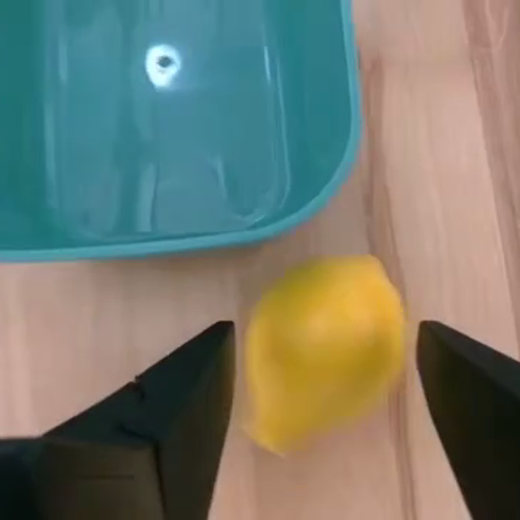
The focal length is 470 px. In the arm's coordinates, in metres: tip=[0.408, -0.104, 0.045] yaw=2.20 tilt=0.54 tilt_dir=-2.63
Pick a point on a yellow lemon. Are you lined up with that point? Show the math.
Yellow lemon: pixel (324, 332)
Where the gripper would land: (329, 346)
Error right in the picture ≈ -0.001 m
Error up in the picture ≈ 0.003 m
Picture right, in the arm's axes = (cos(yaw), sin(yaw)) = (cos(2.20), sin(2.20)) = (-0.589, 0.808)
Picture up, in the arm's axes = (-sin(yaw), cos(yaw)) = (-0.808, -0.589)
Move = error right × picture right + error up × picture up = -0.001 × (-0.589, 0.808) + 0.003 × (-0.808, -0.589) = (-0.002, -0.003) m
Goal = tip + move = (0.408, -0.104) + (-0.002, -0.003) = (0.406, -0.107) m
Length of the move = √((-0.002)² + (-0.003)²) = 0.004 m
Lined up (within 0.02 m)? 0.004 < 0.02, so yes
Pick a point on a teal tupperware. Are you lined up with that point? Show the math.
Teal tupperware: pixel (158, 123)
Where the gripper would land: (329, 346)
Error right in the picture ≈ -0.053 m
Error up in the picture ≈ 0.075 m
Picture right, in the arm's axes = (cos(yaw), sin(yaw)) = (cos(2.20), sin(2.20)) = (-0.589, 0.808)
Picture up, in the arm's axes = (-sin(yaw), cos(yaw)) = (-0.808, -0.589)
Move = error right × picture right + error up × picture up = -0.053 × (-0.589, 0.808) + 0.075 × (-0.808, -0.589) = (-0.029, -0.087) m
Goal = tip + move = (0.408, -0.104) + (-0.029, -0.087) = (0.379, -0.191) m
Length of the move = √((-0.029)² + (-0.087)²) = 0.092 m
Lined up (within 0.02 m)? 0.092 ≥ 0.02, so no
